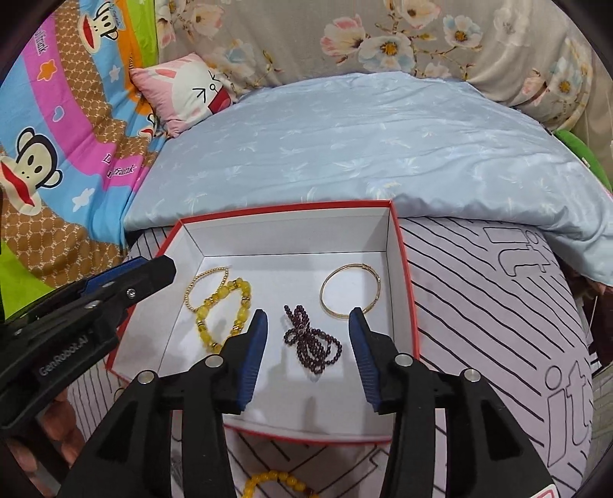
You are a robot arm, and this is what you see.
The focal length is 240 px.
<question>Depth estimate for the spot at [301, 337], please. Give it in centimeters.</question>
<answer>approximately 19.3 centimeters</answer>
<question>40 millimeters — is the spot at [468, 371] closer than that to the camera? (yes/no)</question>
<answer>no</answer>
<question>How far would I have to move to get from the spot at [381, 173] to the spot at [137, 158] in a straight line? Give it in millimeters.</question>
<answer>approximately 557 millimeters</answer>
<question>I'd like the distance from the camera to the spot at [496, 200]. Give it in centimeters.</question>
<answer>approximately 22.4 centimeters</answer>
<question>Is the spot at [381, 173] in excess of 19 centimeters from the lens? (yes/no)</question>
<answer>yes</answer>
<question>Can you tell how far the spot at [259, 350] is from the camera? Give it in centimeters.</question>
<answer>approximately 9.7 centimeters</answer>
